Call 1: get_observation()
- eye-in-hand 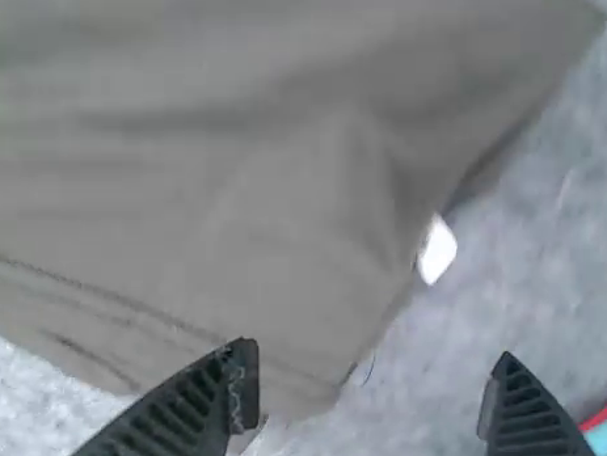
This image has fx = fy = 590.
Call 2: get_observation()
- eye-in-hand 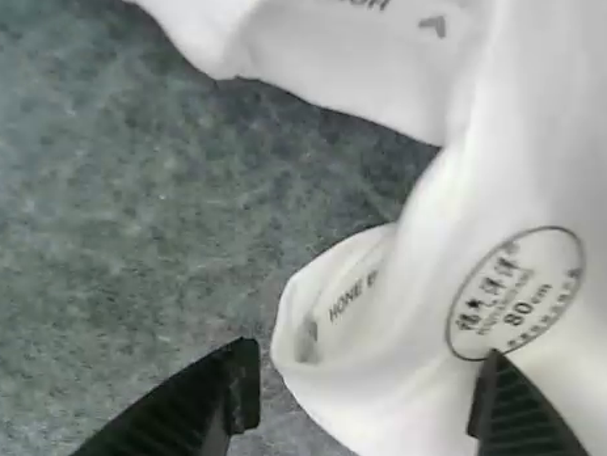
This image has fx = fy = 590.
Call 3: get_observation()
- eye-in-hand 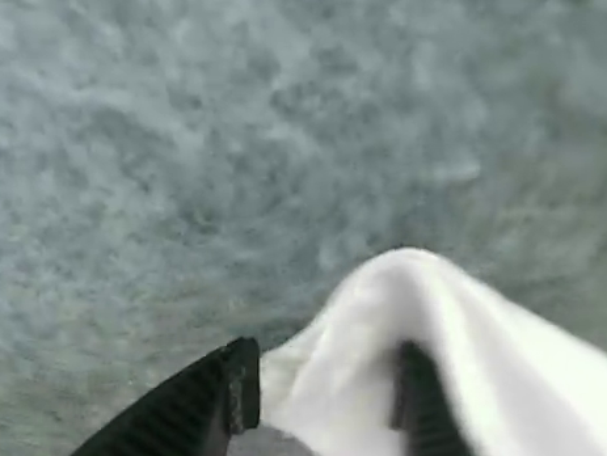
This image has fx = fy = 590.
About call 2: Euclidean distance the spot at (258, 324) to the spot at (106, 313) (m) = 0.04
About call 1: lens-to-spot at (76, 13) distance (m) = 0.18
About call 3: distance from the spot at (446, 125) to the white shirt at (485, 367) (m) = 0.04
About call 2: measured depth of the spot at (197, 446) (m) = 0.10
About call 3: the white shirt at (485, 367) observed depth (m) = 0.11
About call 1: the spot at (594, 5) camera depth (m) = 0.19
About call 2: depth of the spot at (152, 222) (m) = 0.15
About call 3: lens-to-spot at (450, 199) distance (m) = 0.11
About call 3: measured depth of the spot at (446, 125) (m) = 0.11
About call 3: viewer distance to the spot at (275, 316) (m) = 0.12
